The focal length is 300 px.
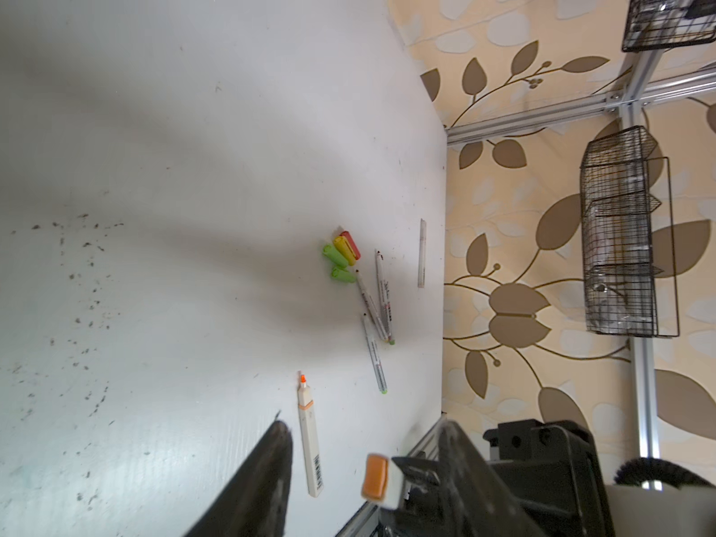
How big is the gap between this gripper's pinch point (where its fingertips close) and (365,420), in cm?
34.7

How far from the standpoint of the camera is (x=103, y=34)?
165 mm

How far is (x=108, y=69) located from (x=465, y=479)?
23.9 cm

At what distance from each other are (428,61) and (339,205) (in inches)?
18.36

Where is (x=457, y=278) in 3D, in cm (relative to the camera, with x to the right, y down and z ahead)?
(27.8, 2.7, 83.0)

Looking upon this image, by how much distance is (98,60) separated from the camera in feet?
0.534

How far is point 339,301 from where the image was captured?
358 mm

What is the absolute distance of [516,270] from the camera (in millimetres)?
760

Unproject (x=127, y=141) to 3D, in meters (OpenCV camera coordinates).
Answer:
(-0.131, -0.067, 0.174)

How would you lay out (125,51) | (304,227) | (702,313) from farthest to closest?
1. (702,313)
2. (304,227)
3. (125,51)

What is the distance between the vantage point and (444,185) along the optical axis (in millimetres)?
791

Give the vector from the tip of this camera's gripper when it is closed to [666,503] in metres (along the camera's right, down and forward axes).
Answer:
(0.109, 0.028, 0.010)

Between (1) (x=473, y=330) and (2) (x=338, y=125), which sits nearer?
(2) (x=338, y=125)

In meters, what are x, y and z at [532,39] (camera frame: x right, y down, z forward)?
(0.338, -0.413, 0.567)

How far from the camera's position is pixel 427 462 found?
0.128 meters

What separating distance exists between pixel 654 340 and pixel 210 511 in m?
0.851

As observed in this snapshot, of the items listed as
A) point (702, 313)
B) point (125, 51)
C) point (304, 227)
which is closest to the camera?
point (125, 51)

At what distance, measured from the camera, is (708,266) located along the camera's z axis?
581 millimetres

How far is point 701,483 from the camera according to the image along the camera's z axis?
0.423ft

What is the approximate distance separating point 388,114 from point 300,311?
0.349m

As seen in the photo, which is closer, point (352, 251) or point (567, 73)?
point (352, 251)

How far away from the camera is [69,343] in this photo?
0.498 ft

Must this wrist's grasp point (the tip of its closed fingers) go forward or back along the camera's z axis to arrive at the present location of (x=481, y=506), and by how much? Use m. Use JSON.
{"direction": "back", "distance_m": 0.032}

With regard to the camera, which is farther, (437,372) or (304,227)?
(437,372)

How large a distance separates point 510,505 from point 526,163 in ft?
2.912

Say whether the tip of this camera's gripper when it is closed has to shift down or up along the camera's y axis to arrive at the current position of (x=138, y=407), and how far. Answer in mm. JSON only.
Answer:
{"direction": "down", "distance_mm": 25}

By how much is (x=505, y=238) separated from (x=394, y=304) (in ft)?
1.485
